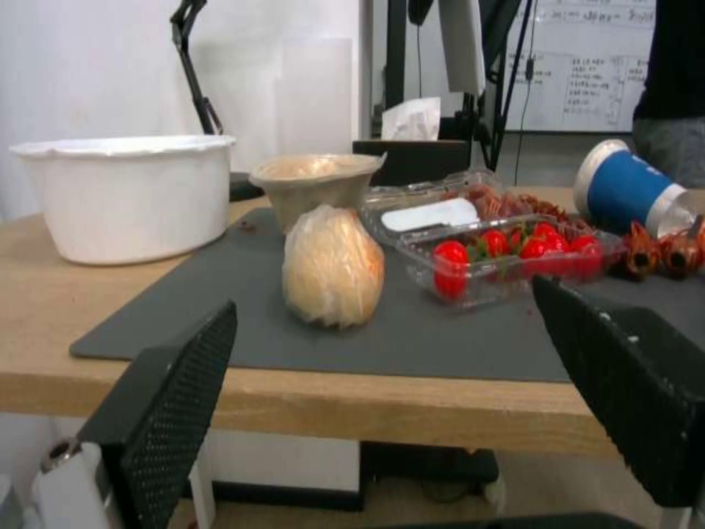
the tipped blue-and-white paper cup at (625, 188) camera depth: 46 cm
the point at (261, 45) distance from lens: 77 cm
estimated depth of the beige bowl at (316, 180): 38 cm
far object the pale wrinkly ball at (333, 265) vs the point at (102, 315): the point at (102, 315)
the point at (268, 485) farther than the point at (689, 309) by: 83 cm
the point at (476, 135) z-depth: 204 cm
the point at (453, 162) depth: 70 cm
